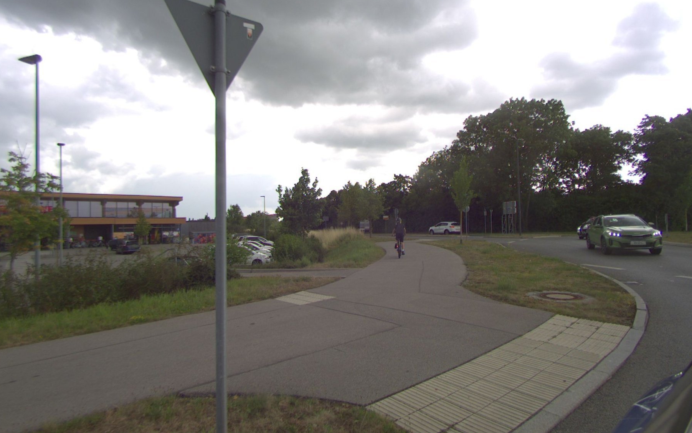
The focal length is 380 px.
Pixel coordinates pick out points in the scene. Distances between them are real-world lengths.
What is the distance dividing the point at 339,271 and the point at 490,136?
1606 inches

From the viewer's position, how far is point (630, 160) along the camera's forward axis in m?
49.2

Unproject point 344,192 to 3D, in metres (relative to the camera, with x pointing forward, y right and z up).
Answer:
(46.77, -0.14, 2.87)

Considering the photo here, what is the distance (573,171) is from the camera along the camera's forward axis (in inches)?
2075

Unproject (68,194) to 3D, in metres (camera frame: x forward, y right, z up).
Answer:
(57.63, -42.42, 3.22)

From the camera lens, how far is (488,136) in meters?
47.0

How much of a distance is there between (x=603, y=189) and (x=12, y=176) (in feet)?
169

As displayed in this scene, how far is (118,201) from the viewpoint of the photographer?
64.2 meters

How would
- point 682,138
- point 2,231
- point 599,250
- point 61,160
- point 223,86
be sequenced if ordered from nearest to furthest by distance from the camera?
point 223,86, point 2,231, point 599,250, point 61,160, point 682,138

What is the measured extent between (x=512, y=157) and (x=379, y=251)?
112 ft

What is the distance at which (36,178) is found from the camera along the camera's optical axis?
413 inches

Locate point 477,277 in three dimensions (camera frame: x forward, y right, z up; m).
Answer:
(9.35, 3.22, -1.42)

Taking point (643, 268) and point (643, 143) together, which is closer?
point (643, 268)

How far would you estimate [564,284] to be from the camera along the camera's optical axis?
8.02 meters

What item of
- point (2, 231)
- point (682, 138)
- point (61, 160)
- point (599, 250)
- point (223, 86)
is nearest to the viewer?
point (223, 86)

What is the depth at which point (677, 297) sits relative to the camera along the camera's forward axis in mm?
6974

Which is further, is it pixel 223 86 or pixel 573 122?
pixel 573 122

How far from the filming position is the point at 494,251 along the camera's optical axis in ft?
52.6

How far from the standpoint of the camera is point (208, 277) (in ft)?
34.5

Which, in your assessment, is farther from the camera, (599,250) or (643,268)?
(599,250)

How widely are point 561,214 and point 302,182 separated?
119 ft

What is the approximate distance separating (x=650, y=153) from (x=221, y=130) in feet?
185

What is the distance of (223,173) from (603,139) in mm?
54218
